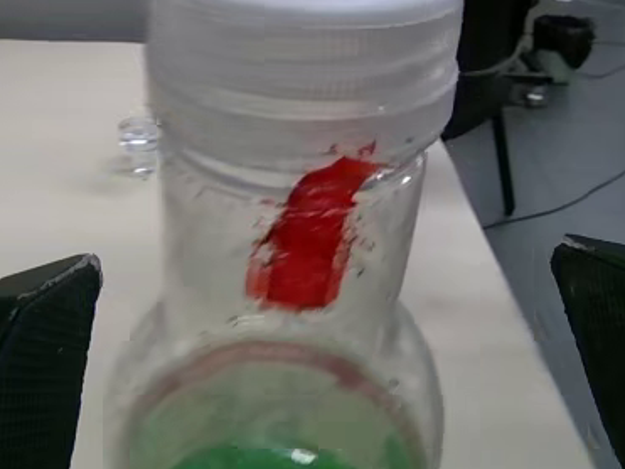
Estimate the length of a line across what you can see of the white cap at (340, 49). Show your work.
Physical size ≈ 3.5 cm
Opposite edges: (147, 49), (455, 49)
Apparent size = 455 - 147 = 308 px
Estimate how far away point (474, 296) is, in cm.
33.2
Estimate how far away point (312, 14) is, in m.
0.06
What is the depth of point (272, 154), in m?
0.07
